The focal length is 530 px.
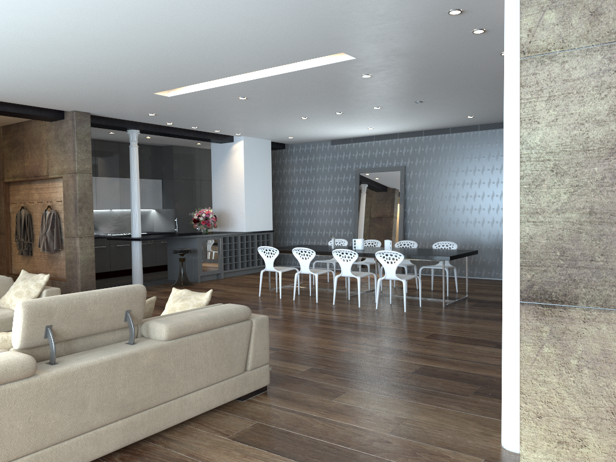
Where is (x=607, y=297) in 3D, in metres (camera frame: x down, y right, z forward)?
(0.25, 1.14, 2.04)

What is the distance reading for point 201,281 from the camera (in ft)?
35.0

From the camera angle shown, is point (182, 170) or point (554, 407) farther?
point (182, 170)

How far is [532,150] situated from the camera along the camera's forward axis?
2.17m

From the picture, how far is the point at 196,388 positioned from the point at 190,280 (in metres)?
7.27

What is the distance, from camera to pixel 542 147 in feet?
7.05

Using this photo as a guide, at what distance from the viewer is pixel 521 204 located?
86.8 inches

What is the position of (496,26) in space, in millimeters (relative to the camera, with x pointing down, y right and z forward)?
(-1813, 1674, 4736)

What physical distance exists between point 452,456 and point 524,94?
78.9 inches

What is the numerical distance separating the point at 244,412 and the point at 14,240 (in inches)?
312

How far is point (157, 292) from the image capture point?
9337 mm

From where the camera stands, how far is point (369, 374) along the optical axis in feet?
14.8

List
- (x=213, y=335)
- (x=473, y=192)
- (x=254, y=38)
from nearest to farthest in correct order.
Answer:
1. (x=213, y=335)
2. (x=254, y=38)
3. (x=473, y=192)

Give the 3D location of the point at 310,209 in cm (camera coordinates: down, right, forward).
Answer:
(-52, 6, 1272)

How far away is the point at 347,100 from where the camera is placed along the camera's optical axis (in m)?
7.83

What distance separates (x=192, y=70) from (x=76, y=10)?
1901mm

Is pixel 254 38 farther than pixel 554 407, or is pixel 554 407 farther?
pixel 254 38

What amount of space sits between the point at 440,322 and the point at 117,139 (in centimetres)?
841

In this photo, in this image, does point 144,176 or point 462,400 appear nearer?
point 462,400

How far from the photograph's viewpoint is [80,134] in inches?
330

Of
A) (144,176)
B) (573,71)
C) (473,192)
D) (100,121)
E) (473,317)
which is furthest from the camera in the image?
(144,176)

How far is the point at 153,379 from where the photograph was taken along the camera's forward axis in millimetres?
3234

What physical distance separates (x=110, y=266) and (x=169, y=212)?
6.95 ft
